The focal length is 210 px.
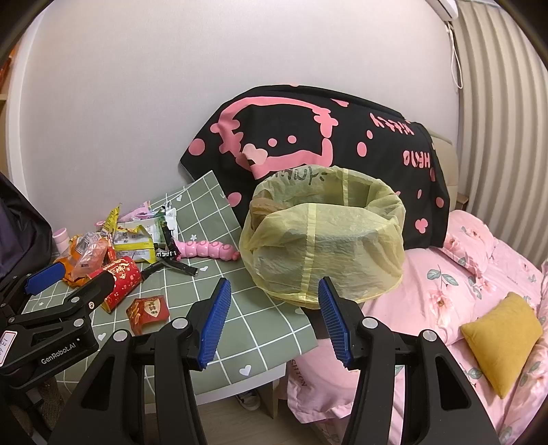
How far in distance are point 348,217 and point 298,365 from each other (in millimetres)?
294

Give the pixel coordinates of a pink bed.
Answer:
(462,274)

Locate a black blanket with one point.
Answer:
[308, 137]

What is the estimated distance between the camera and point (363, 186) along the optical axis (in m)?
0.33

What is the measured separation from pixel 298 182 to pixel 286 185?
0.77 inches

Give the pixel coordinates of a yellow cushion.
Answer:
[503, 339]

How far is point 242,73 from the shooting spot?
432 mm

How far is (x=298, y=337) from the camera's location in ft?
0.79

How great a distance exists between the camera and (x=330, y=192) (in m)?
0.35

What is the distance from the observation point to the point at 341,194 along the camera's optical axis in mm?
345

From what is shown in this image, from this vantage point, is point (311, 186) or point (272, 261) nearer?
point (272, 261)

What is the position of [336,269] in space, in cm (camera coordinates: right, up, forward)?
(6.7, -4.2, 21.8)

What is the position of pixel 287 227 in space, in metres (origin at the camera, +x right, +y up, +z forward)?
(0.014, 0.003, 0.226)

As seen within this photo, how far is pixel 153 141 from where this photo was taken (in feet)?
1.37

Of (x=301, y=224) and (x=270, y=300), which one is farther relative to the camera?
(x=270, y=300)

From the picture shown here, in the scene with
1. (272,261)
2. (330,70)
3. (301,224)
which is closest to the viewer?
(301,224)

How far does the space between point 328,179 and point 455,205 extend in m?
1.35

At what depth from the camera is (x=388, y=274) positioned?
246mm

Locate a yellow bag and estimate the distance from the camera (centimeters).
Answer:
[325,240], 21.1 centimeters

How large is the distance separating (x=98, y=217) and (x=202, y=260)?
1.123 ft

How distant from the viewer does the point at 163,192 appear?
1.574ft
